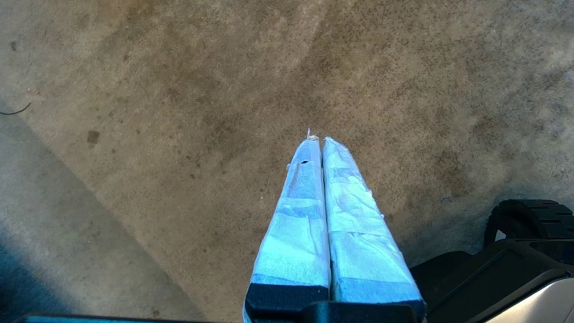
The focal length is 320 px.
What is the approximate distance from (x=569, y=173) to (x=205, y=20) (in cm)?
61.3

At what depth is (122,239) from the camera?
553 millimetres

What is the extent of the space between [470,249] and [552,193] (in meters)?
0.16

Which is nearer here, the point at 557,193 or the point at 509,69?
the point at 509,69

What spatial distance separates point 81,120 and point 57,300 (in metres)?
0.34

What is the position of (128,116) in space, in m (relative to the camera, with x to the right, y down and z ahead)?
(-0.250, -0.072, 0.509)

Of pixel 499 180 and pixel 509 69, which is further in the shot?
pixel 499 180

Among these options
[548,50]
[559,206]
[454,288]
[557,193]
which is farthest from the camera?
[557,193]

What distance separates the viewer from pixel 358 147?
506mm

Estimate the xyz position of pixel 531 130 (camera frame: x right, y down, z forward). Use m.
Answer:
(0.378, -0.048, 0.490)

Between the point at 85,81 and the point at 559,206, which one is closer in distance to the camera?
the point at 559,206

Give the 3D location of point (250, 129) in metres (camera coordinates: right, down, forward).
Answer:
(-0.057, -0.050, 0.506)

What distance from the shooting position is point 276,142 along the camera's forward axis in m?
0.51

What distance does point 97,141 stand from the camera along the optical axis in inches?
20.46

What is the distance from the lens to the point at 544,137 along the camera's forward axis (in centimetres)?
49.2

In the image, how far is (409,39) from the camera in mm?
471

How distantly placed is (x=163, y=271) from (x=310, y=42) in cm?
45.5

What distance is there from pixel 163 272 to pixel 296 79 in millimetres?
402

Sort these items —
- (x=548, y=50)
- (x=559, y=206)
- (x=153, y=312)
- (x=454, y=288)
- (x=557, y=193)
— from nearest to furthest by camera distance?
(x=454, y=288) → (x=559, y=206) → (x=548, y=50) → (x=557, y=193) → (x=153, y=312)

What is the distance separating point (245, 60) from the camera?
485 millimetres

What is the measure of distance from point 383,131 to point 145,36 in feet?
1.27

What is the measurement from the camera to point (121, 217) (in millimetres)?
546

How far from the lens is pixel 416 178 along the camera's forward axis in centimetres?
51.3
